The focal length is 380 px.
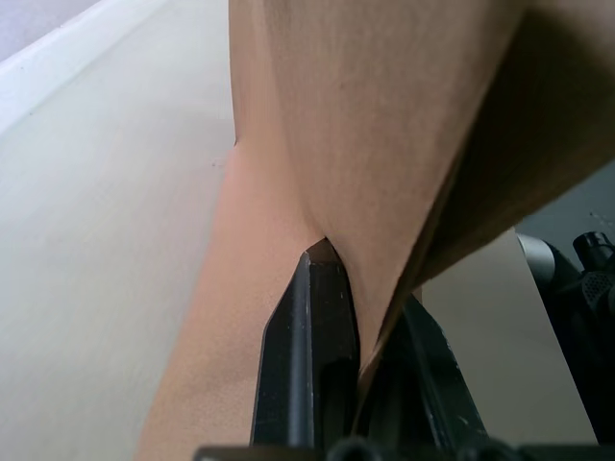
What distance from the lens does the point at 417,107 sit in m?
0.06

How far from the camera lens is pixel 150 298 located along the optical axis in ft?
0.59

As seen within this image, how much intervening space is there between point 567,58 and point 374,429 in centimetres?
6.5

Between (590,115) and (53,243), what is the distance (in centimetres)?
22.1

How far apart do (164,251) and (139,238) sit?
0.055 ft

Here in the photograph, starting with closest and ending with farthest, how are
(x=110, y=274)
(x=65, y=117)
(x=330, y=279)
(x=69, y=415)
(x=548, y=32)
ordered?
(x=548, y=32), (x=330, y=279), (x=69, y=415), (x=110, y=274), (x=65, y=117)

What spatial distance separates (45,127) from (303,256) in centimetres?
25.7

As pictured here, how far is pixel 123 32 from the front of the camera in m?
0.35

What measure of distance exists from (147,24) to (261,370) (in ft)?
1.33

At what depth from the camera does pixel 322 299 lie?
0.07 metres

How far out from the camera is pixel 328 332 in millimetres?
63

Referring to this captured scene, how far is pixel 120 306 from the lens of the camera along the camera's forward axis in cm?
17.6

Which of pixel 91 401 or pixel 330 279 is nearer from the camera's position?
pixel 330 279

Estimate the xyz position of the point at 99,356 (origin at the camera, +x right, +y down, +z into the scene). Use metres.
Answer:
(-0.088, 0.051, 0.160)

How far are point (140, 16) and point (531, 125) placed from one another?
0.42 meters

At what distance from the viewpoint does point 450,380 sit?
0.06 m

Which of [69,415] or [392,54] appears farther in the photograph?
[69,415]

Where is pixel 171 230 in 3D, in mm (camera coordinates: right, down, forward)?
(-74, -3, 208)

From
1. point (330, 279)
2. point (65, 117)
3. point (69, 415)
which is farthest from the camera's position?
point (65, 117)

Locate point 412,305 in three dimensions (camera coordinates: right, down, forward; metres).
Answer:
(0.020, 0.013, 0.071)

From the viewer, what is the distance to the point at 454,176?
62 mm

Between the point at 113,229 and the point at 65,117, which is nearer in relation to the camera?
the point at 113,229

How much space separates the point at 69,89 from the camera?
0.921ft
